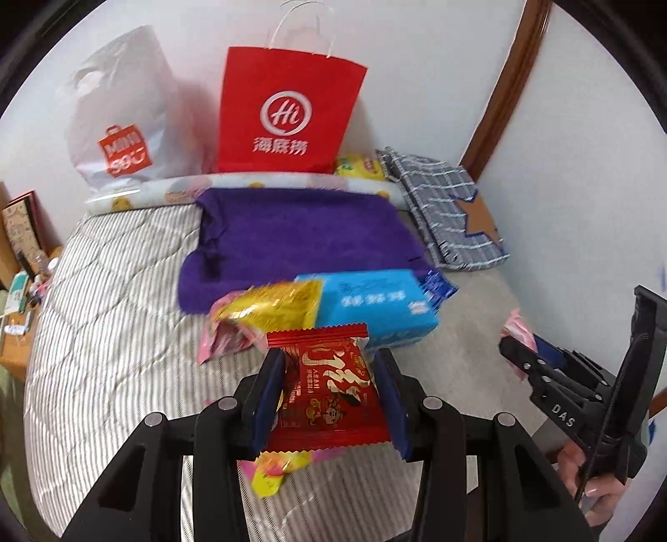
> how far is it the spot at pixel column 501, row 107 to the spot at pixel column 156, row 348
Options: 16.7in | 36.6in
36.6in
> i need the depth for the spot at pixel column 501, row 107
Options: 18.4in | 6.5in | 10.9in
18.4in
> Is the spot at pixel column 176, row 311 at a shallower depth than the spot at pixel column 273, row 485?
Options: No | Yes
No
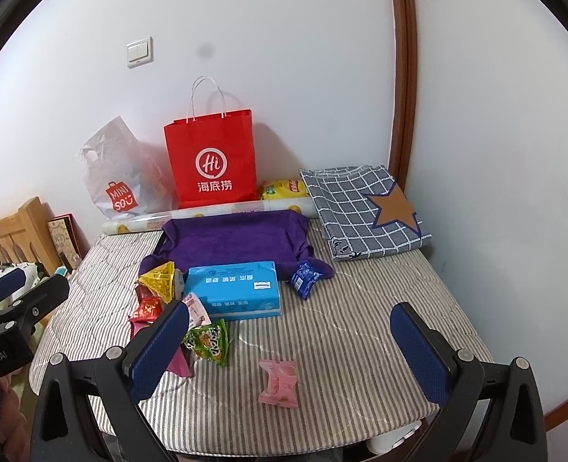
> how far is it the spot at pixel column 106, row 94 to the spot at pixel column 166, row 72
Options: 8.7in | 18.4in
8.7in
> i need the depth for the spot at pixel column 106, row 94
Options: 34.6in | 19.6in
19.6in
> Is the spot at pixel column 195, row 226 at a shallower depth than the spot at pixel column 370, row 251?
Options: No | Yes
No
